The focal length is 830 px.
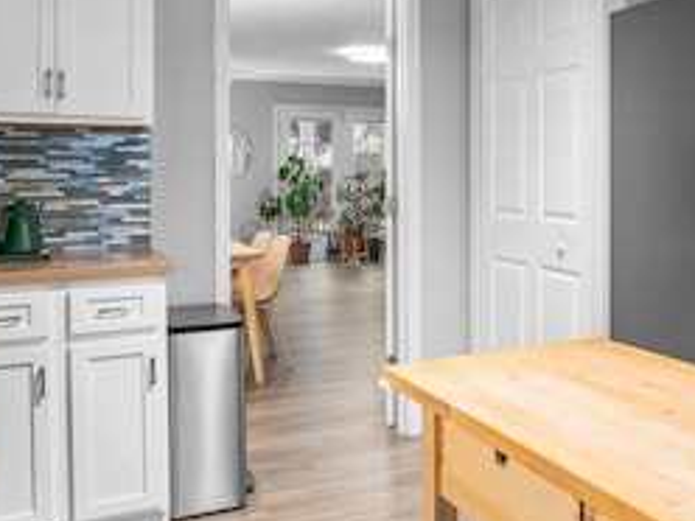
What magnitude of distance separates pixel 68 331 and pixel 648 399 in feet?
6.84

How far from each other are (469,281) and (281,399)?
1407 millimetres

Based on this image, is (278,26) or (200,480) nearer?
(200,480)

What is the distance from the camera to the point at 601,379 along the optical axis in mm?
1580

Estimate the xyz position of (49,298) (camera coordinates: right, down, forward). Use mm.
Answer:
(-924, 100, 2930)

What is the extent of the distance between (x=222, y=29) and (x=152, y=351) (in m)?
1.41

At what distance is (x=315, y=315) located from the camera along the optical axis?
24.7 feet

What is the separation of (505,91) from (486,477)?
2.51 meters

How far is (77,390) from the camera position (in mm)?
3013

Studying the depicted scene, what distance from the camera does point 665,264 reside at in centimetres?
262

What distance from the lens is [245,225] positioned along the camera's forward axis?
11.3 metres

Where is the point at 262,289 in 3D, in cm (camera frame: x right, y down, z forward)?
(-50, 16, 554)

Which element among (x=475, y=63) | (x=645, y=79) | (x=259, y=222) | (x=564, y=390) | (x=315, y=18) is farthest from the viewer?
(x=259, y=222)

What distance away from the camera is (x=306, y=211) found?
1102 cm

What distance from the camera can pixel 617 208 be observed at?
2.91 m

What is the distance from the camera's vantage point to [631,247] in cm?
282

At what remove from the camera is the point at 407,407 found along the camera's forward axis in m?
4.15

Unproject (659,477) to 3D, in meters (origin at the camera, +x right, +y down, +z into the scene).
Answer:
(0.41, 0.28, 1.08)

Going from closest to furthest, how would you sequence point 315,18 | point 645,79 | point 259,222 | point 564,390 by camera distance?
1. point 564,390
2. point 645,79
3. point 315,18
4. point 259,222

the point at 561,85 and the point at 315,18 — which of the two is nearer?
the point at 561,85

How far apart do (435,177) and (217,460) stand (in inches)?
61.7

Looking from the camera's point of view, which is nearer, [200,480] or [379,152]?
[200,480]

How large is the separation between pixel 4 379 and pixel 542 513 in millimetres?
2071
